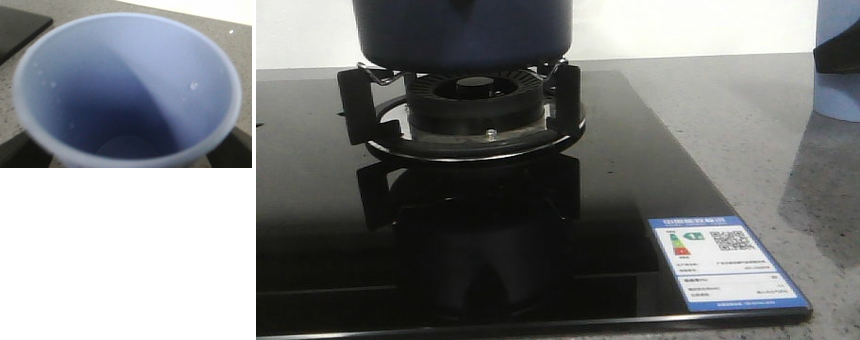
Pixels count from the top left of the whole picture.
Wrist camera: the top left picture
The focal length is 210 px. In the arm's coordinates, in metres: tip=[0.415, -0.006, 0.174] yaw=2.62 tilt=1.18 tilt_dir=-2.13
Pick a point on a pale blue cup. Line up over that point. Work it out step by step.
Pale blue cup: pixel (124, 91)
Where the gripper would land: (130, 167)
Error right in the image ≈ -0.007 m
Error up in the image ≈ 0.027 m
Image right, in the arm's axes = (cos(yaw), sin(yaw)) = (cos(2.62), sin(2.62)) = (-0.867, 0.498)
Image up, in the arm's axes = (-sin(yaw), cos(yaw)) = (-0.498, -0.867)
Move = error right × image right + error up × image up = -0.007 × (-0.867, 0.498) + 0.027 × (-0.498, -0.867) = (-0.007, -0.027) m
New position = tip + move = (0.415, -0.006) + (-0.007, -0.027) = (0.408, -0.033) m
Distance to move = √((-0.007)² + (-0.027)²) = 0.028 m
Lined up to begin with (within 0.02 m)? 0.028 ≥ 0.02, so no
